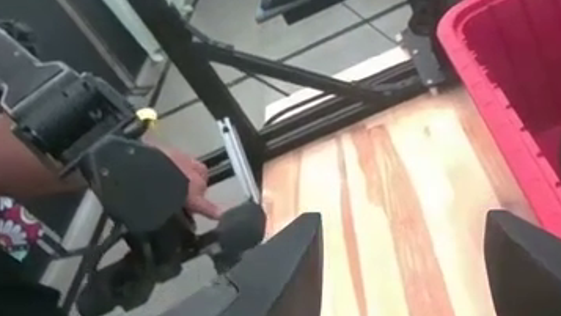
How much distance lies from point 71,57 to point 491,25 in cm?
346.1

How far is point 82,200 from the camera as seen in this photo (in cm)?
310.3

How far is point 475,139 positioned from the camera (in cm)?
65.1

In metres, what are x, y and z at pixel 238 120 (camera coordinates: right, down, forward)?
(-0.064, -0.060, 0.830)

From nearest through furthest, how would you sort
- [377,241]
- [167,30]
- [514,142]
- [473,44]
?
[514,142] → [473,44] → [377,241] → [167,30]

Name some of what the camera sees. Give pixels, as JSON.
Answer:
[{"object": "controller", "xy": [137, 192]}]

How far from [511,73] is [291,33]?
296.0 centimetres

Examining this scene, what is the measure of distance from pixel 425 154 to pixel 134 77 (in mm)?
3628

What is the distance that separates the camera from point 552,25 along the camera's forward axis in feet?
1.67

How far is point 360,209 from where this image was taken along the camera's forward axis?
0.67 m

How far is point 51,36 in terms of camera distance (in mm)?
3446

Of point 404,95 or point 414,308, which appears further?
point 404,95

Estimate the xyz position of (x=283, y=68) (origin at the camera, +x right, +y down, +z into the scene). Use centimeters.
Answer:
(0.7, -13.5, 77.5)

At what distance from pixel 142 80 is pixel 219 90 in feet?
10.95

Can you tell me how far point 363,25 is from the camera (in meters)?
2.98

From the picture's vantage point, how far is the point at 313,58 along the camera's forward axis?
297.5 centimetres

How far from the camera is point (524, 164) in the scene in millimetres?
328

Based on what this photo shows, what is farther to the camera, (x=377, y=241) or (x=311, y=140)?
(x=311, y=140)
